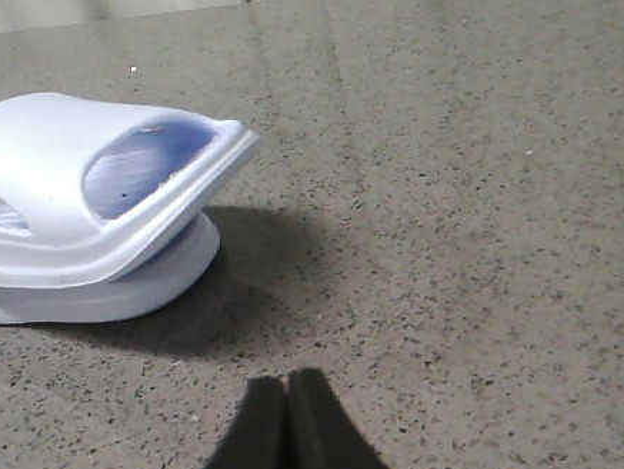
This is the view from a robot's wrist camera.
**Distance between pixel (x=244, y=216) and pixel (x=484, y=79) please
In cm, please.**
17 cm

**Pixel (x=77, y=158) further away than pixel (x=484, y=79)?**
no

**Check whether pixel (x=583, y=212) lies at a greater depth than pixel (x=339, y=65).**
no

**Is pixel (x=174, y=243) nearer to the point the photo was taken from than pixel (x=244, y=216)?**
yes

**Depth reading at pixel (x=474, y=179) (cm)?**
34 cm

